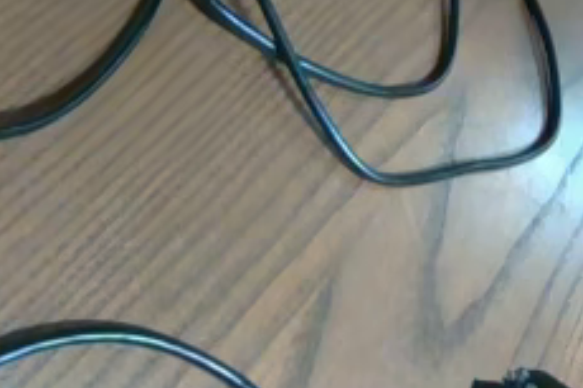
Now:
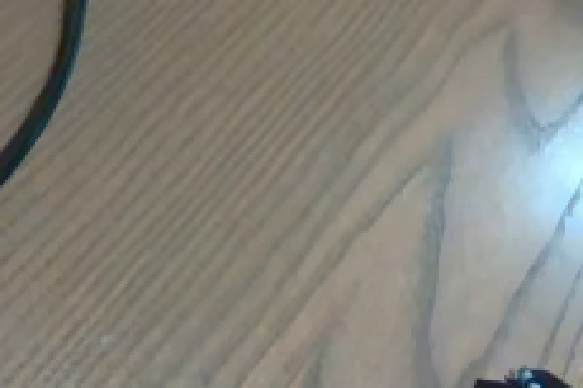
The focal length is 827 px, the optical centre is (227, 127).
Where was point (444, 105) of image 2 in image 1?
[461, 54]
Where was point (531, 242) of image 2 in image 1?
[533, 196]
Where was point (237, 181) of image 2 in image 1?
[261, 105]
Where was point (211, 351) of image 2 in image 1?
[229, 265]
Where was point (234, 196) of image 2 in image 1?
[258, 120]
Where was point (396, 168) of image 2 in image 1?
[412, 110]
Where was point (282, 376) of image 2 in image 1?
[295, 296]
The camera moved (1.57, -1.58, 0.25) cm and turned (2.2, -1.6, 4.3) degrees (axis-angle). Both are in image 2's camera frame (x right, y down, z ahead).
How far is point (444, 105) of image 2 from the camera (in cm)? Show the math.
Match in image 1: (461, 54)
Lens distortion: small
With the camera's turn undone = (461, 54) rotated by (-2.2, 1.6, -4.3) degrees = (480, 67)
Shift in y = 67 − 105 = -38 px
Pixels from centre = 67 − 127 = -60 px
Depth = (focal length × move down − pixels from centre × move ahead) ÷ shift = (827 × (-1.58) − (-60) × 0.25) ÷ (-38) = (-1306.66 − (-15)) ÷ (-38) = -1291.66 ÷ (-38) = 34.0 cm
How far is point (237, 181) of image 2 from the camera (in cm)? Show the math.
Match in image 1: (261, 105)
Lens distortion: small
With the camera's turn undone = (261, 105) rotated by (-2.2, 1.6, -4.3) degrees = (284, 133)
Shift in y = 133 − 181 = -48 px
Pixels from centre = 133 − 127 = 6 px
Depth = (focal length × move down − pixels from centre × move ahead) ÷ shift = (827 × (-1.58) − 6 × 0.25) ÷ (-48) = (-1306.66 − 1.5) ÷ (-48) = -1308.16 ÷ (-48) = 27.3 cm
